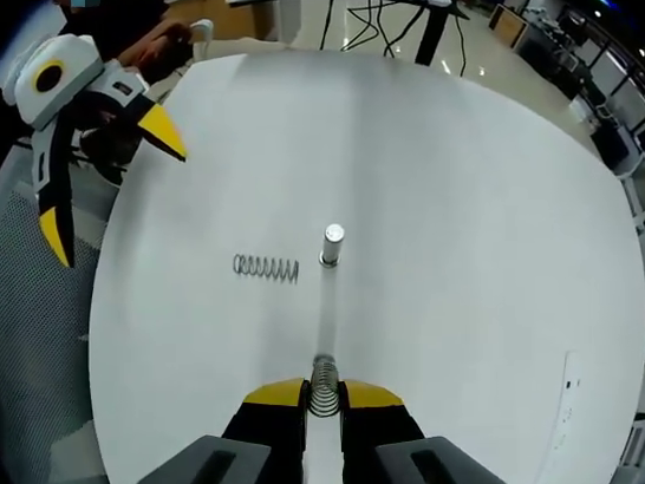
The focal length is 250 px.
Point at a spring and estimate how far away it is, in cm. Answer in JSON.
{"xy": [274, 268], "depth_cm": 20.3}
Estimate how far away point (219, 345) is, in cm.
18.8
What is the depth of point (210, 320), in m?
0.193
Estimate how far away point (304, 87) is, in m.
0.254
